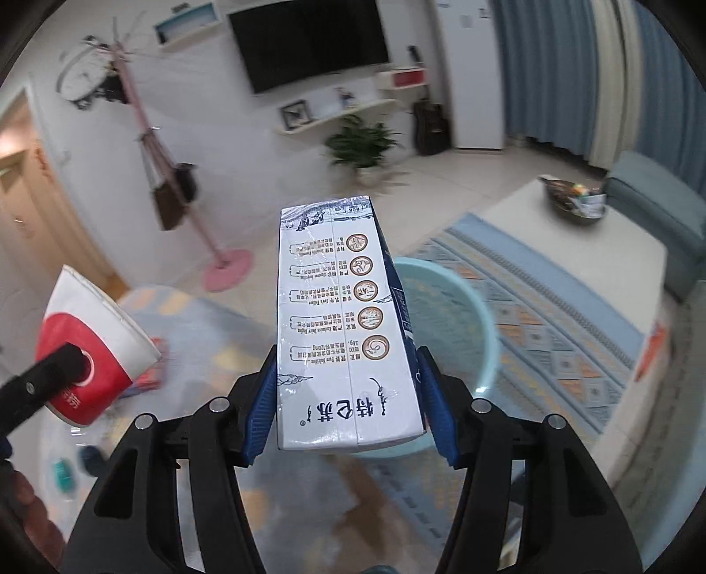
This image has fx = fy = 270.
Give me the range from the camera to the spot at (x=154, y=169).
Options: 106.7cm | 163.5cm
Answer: 106.7cm
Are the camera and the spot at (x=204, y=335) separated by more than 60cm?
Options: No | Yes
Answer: No
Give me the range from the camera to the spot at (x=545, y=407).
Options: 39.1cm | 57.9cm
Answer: 39.1cm
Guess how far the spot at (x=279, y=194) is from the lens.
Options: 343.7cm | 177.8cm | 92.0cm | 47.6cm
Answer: 177.8cm
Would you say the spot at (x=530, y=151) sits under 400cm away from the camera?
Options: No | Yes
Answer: Yes
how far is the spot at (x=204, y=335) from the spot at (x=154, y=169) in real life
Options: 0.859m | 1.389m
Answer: 1.389m
